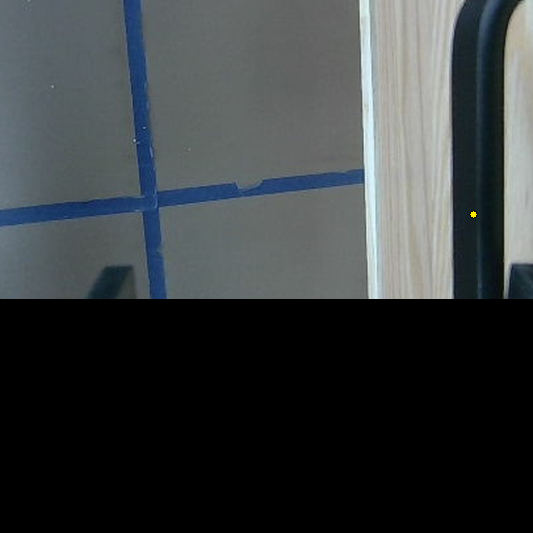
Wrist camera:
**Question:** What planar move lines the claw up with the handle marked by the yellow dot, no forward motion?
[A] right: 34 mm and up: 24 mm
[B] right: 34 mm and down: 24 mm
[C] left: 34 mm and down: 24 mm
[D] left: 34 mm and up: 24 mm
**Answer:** [A] right: 34 mm and up: 24 mm

